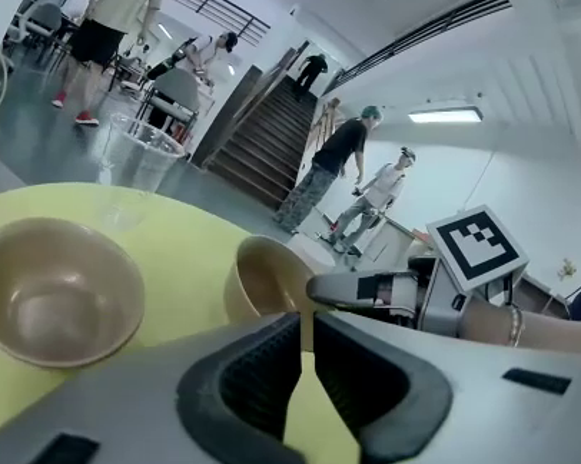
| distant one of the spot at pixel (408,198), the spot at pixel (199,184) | the spot at pixel (408,198) |
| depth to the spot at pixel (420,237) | 1.98 m |
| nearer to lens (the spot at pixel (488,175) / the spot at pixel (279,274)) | the spot at pixel (279,274) |
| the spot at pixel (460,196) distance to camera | 2.09 m |
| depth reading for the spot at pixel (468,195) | 2.00 m |
